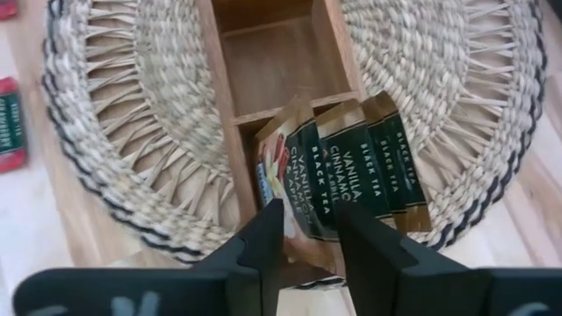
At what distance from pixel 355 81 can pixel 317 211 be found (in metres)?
0.08

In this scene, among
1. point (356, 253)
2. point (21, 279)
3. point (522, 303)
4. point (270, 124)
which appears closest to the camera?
point (522, 303)

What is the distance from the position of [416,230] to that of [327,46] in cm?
11.6

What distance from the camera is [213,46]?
0.16m

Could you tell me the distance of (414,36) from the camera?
0.706 ft

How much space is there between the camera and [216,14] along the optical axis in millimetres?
170

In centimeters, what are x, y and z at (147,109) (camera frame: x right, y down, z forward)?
(-9.6, -3.6, 20.3)

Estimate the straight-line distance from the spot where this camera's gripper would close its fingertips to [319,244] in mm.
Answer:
15

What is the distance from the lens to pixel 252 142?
153mm

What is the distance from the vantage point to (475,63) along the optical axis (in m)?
0.21

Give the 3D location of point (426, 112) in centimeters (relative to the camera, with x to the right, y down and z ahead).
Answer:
(10.5, -3.4, 20.6)

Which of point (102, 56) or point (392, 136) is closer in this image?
point (392, 136)

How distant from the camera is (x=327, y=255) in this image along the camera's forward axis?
107 mm

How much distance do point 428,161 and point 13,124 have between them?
0.29m

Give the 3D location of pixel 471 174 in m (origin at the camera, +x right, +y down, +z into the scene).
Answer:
(0.133, 0.010, 0.199)

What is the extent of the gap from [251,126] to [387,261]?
0.344 ft

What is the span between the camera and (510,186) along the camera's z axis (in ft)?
0.66

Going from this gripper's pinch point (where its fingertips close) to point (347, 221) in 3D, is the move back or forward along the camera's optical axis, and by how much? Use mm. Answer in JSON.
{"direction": "back", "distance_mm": 21}

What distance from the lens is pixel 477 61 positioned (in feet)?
0.70

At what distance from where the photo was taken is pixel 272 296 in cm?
7.6

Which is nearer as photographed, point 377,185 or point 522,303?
point 522,303

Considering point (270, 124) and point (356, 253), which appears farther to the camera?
point (270, 124)

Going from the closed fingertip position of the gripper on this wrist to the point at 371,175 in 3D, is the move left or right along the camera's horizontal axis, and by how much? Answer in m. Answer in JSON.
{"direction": "right", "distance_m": 0.029}

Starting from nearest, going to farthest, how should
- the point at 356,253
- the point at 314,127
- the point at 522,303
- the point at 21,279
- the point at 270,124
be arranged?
the point at 522,303 < the point at 356,253 < the point at 314,127 < the point at 270,124 < the point at 21,279

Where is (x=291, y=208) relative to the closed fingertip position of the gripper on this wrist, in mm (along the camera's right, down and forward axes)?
(-6, 2, 11)

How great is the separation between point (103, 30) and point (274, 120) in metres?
0.17

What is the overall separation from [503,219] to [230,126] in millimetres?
198
